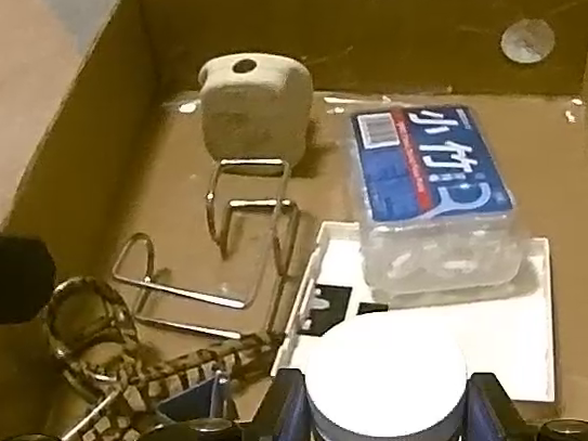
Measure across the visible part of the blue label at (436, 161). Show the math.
Real size ~ 4.7 cm
Edges: (362, 169), (492, 156)
Size in the image = sqrt((492 - 362)**2 + (169 - 156)**2) = 131 px
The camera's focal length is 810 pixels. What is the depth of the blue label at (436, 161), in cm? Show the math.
Depth = focal length * real size / size in the image = 810 * 4.7 / 131 = 29.1 cm
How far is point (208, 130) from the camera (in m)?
0.329
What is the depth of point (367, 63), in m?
0.369
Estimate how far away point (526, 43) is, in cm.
36.0
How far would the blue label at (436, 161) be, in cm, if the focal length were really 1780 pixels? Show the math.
Depth = focal length * real size / size in the image = 1780 * 4.7 / 131 = 63.9 cm
